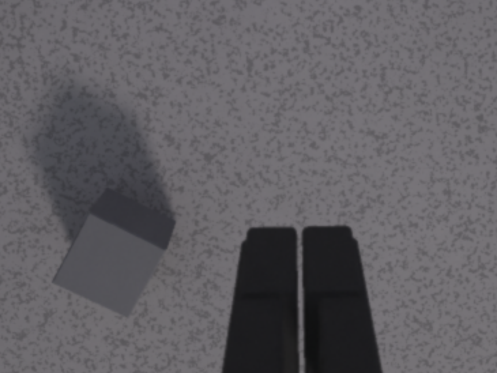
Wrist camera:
Distance, please: fingertips to the cube.
A: 3 in B: 2 in
Answer: A: 3 in
What's the depth of the surface at (138, 46) in this frame?
A: 7 in B: 10 in C: 14 in
Answer: A: 7 in
Operator check: the surface at (138, 46) left or right of TCP?
A: left B: right
Answer: A: left
I want to point straight at the surface at (138, 46). In my camera view, up or down?
A: up B: down
Answer: A: up
